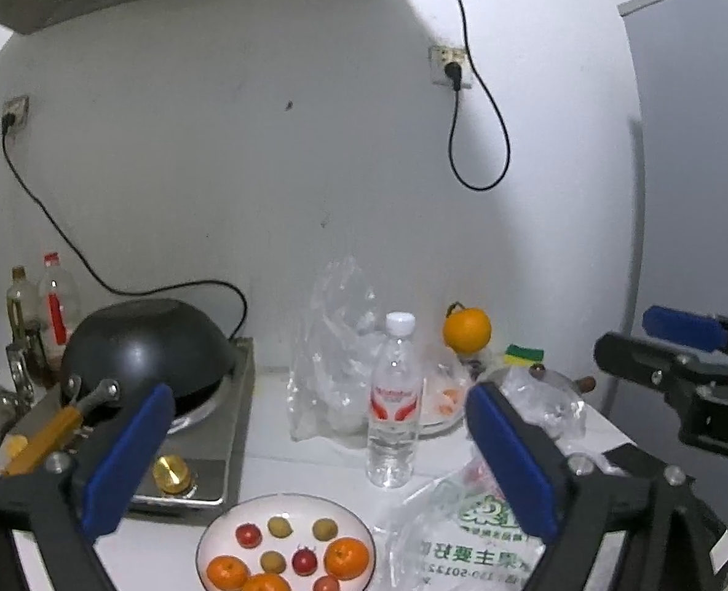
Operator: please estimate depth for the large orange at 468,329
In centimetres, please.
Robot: 68.9
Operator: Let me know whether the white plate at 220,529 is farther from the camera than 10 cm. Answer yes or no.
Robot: Yes.
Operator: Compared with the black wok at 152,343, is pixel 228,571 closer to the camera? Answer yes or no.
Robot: Yes.
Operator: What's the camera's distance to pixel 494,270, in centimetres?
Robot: 79.1
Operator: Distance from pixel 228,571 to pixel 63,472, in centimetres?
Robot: 30.0
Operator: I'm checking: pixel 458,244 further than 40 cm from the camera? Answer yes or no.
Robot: Yes.
